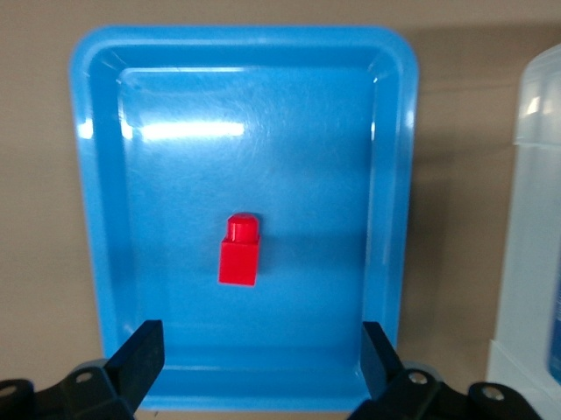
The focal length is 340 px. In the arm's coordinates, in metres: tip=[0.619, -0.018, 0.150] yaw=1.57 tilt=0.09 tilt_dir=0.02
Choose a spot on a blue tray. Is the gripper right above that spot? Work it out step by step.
Blue tray: pixel (281, 124)
Where the gripper would land: (271, 252)
Gap right in the image ≈ 0.011 m
Gap up in the image ≈ 0.114 m
Image right, in the arm's axes = (cos(yaw), sin(yaw)) = (cos(1.57), sin(1.57)) = (0.001, 1.000)
Image up, in the arm's axes = (-sin(yaw), cos(yaw)) = (-1.000, 0.001)
Move = gap right × image right + gap up × image up = 0.011 × (0.001, 1.000) + 0.114 × (-1.000, 0.001) = (-0.114, 0.011) m
Target = tip + move = (0.619, -0.018) + (-0.114, 0.011) = (0.505, -0.007) m
Distance to move = √((-0.114)² + 0.011²) = 0.115 m
Lined up (within 0.02 m)? 0.115 ≥ 0.02, so no
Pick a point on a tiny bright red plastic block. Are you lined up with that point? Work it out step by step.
Tiny bright red plastic block: pixel (240, 244)
Where the gripper would land: (271, 252)
Gap right in the image ≈ -0.024 m
Gap up in the image ≈ 0.016 m
Image right, in the arm's axes = (cos(yaw), sin(yaw)) = (cos(1.57), sin(1.57)) = (0.001, 1.000)
Image up, in the arm's axes = (-sin(yaw), cos(yaw)) = (-1.000, 0.001)
Move = gap right × image right + gap up × image up = -0.024 × (0.001, 1.000) + 0.016 × (-1.000, 0.001) = (-0.016, -0.024) m
Target = tip + move = (0.619, -0.018) + (-0.016, -0.024) = (0.603, -0.042) m
Distance to move = √((-0.016)² + (-0.024)²) = 0.029 m
Lined up (within 0.02 m)? 0.029 ≥ 0.02, so no
